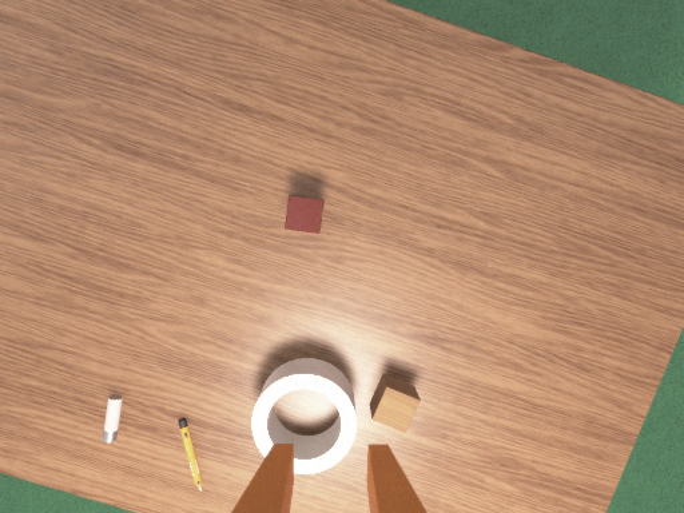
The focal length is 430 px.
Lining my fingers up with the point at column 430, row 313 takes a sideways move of 107 millimeters to the right.
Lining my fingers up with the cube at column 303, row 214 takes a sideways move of 30 millimeters to the left.
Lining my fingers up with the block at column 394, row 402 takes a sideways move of 63 millimeters to the right.
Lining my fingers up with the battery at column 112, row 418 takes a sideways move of 243 millimeters to the left.
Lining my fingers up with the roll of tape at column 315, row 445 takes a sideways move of 20 millimeters to the left.
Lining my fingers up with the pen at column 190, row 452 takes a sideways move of 161 millimeters to the left.
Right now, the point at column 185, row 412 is 406 millimeters from the gripper tips.
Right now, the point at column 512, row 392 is 411 millimeters from the gripper tips.
